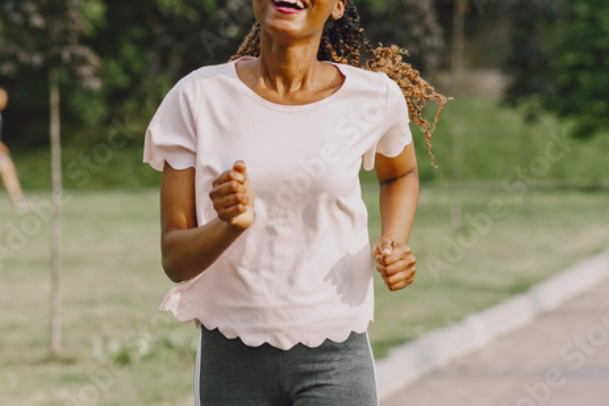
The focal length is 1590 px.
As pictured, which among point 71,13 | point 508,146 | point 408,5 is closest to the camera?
point 71,13

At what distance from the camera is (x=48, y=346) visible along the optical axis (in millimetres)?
11527

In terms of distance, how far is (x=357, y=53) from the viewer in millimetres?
3800

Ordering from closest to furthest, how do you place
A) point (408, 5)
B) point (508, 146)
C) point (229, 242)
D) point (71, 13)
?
point (229, 242), point (71, 13), point (408, 5), point (508, 146)

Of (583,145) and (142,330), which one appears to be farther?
(583,145)

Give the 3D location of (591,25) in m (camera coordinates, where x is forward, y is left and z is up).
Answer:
(32.32, -5.73, 3.56)

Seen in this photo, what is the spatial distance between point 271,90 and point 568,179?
34.2m

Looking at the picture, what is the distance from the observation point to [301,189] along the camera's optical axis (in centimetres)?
334

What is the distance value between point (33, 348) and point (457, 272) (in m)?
6.26

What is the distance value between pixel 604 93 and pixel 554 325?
19320 mm

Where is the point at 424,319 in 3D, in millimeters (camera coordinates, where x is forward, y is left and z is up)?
(12749, -948, -931)

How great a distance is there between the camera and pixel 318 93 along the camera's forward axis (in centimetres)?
344

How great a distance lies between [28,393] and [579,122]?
25.1 metres

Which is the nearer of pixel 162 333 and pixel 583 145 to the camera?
pixel 162 333

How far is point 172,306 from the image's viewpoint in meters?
3.48

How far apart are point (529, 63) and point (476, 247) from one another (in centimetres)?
810

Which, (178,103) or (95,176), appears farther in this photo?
(95,176)

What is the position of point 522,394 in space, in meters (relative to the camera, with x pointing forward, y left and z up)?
(9.99, -1.35, -1.19)

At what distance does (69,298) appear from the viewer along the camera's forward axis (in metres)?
14.8

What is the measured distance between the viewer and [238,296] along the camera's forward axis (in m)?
3.37

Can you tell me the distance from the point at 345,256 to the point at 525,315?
10.6 meters

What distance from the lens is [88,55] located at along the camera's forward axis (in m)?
11.0

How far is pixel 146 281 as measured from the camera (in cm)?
1645
